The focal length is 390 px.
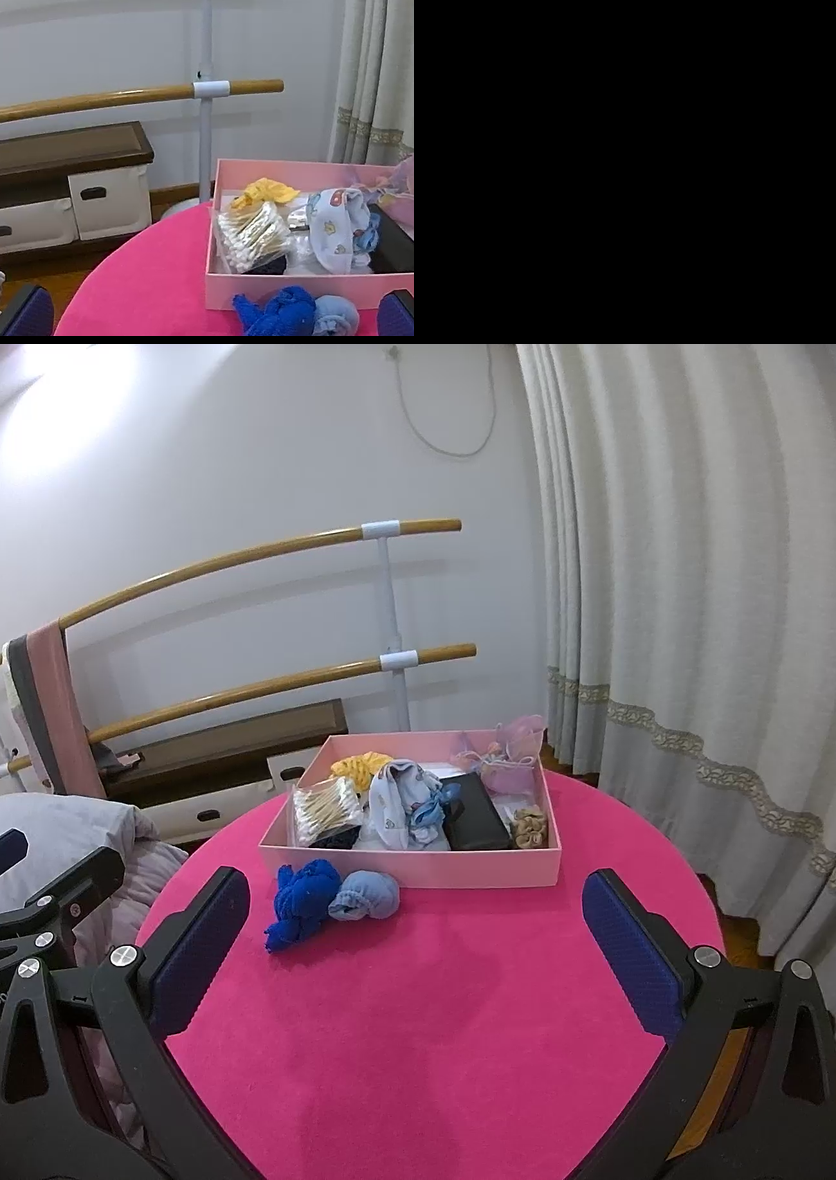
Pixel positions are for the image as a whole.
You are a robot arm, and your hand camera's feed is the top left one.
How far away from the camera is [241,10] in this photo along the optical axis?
1.608 metres

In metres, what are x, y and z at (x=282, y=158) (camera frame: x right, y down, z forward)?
(0.390, -0.049, 2.023)

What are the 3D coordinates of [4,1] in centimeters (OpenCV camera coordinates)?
(-79.3, -65.3, 128.6)

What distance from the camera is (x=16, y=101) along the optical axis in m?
1.475

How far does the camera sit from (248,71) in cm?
175.3

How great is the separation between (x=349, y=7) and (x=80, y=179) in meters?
1.384

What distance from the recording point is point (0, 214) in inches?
51.14

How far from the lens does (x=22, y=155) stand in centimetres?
138.7

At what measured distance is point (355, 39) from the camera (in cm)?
159.1

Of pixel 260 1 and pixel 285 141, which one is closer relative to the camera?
pixel 260 1

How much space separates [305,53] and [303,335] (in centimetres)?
168.5

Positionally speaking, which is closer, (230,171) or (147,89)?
(230,171)

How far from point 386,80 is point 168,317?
4.605 ft

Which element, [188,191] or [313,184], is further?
[188,191]

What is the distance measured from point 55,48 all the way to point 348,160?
54.68 inches

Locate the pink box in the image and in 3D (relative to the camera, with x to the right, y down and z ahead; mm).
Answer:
[337,290], at (124, 116, 346)

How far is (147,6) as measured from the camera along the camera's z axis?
1480mm

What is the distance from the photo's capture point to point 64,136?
1.531m
